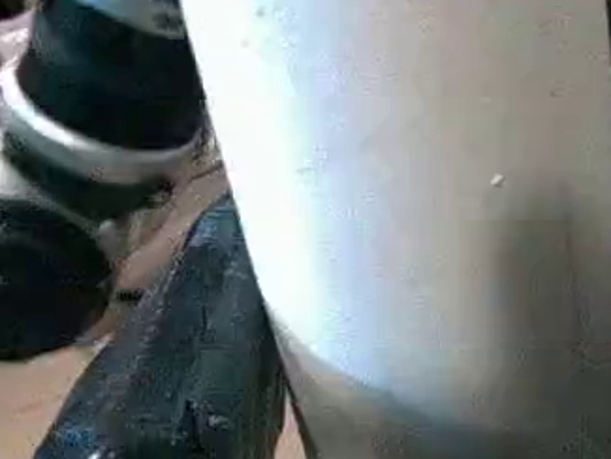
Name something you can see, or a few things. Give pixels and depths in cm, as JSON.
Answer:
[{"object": "leg", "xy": [414, 121], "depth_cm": 5.8}]

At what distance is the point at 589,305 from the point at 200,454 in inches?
1.47

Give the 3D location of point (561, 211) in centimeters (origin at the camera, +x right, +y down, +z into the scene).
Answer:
(2.2, -0.1, 6.2)

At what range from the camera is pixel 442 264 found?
0.204 feet

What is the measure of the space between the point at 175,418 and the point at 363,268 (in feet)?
0.066

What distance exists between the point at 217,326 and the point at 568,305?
0.034m

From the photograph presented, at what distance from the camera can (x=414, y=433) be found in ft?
0.236

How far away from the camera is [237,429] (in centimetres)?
7.1

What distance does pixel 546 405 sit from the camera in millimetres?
69

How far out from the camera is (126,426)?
65 mm

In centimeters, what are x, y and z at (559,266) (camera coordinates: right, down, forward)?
(2.3, 0.3, 6.3)

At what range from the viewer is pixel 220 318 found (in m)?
0.075

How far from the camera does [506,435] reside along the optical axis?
2.74 inches

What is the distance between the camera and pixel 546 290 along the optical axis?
6.4 centimetres
